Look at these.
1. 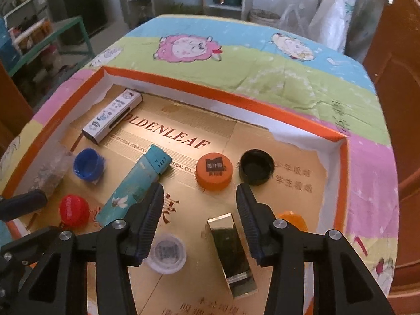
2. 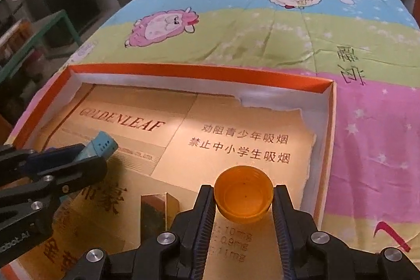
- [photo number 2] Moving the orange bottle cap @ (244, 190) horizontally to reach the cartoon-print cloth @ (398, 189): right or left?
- Right.
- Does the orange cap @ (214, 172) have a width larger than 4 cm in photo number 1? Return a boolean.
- False
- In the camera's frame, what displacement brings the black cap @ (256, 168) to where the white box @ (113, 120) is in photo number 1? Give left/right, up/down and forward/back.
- 14.0 cm to the left, then 4.4 cm up, then 2.9 cm forward.
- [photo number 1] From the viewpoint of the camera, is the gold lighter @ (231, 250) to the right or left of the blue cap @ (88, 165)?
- Right.
